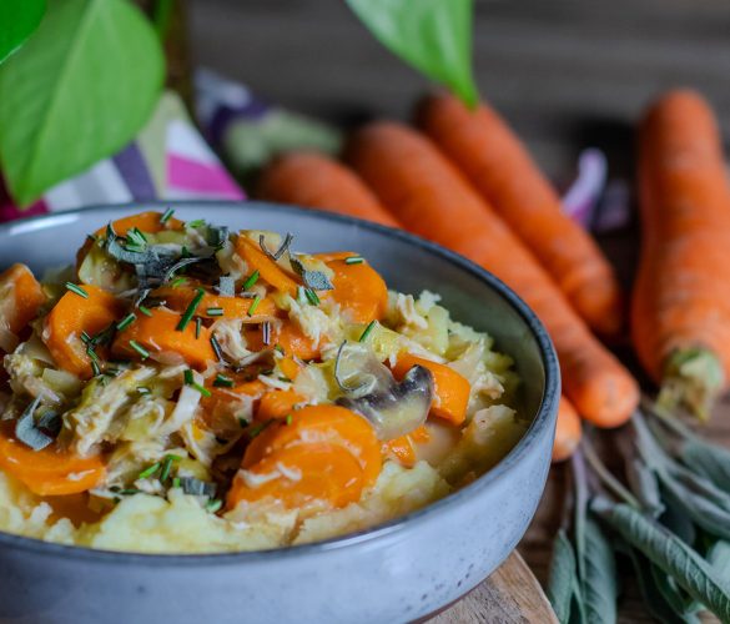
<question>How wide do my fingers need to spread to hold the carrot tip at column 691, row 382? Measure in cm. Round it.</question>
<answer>2 cm</answer>
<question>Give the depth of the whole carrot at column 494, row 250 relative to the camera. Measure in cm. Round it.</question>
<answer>61 cm</answer>
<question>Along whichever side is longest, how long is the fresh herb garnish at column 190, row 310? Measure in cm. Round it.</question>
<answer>1 cm</answer>
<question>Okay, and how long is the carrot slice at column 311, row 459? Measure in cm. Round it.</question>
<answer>3 cm</answer>
